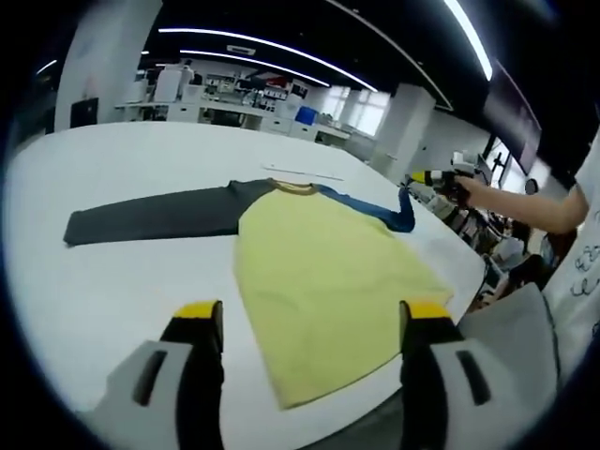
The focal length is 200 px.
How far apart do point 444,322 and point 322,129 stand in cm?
301.6

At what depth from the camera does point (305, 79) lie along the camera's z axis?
5.826m

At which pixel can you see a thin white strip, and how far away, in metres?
[302,172], 0.624 metres

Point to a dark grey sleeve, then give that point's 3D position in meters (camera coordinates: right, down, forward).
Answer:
(150, 216), at (-0.250, -0.007, 0.239)

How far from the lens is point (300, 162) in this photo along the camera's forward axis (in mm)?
713

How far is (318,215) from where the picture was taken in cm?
41.3

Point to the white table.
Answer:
(103, 300)

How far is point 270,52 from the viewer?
174.51 inches

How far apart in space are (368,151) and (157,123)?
8.420 ft

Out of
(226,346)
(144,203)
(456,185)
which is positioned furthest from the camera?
(456,185)

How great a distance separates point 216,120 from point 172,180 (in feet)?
10.344

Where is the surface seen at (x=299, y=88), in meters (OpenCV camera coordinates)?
(-0.262, -3.648, 4.598)

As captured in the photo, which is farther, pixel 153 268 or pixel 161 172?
pixel 161 172

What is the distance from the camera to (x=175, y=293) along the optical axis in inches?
6.61

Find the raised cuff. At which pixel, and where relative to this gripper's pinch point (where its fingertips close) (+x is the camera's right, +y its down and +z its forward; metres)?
(407, 208), offset (0.287, -0.085, 0.399)

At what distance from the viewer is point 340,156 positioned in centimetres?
113.8

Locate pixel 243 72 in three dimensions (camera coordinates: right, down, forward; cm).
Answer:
(-214.5, -482.5, 486.4)

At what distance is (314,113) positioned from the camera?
2552 millimetres

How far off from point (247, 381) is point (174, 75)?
256.8 cm

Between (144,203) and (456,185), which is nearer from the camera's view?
(144,203)

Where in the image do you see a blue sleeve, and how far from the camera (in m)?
[370,206], 0.567 m

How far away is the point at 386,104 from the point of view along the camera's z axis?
4864mm
